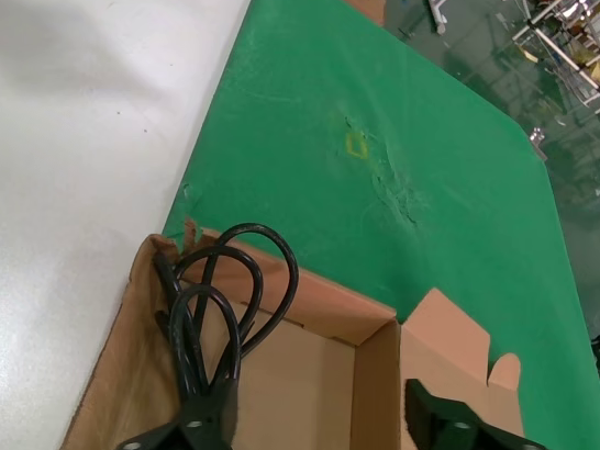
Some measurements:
<question>Which is farther from the spot the photo was taken from, the spot at (436, 310) or the spot at (363, 233)?</question>
<answer>spot at (363, 233)</answer>
<question>Which has the larger depth value, the spot at (273, 205) or the spot at (475, 299)?</question>
<answer>spot at (475, 299)</answer>
<question>What is the depth value of the spot at (160, 3)? Give it in centimeters. Digits only.</question>
<answer>46.0</answer>
